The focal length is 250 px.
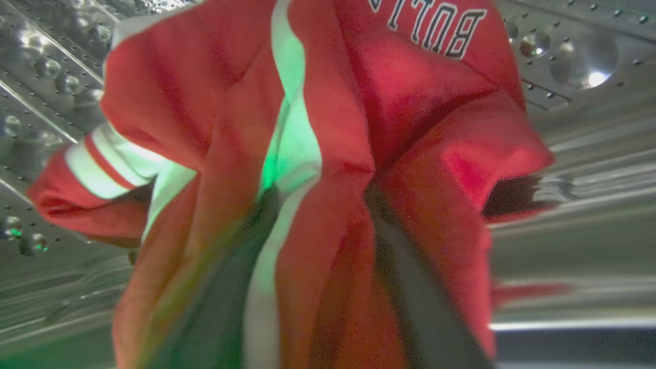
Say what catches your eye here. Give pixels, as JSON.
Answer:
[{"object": "clothes", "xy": [410, 128]}, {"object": "washing machine", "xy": [564, 128]}]

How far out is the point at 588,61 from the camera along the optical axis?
23.4 cm
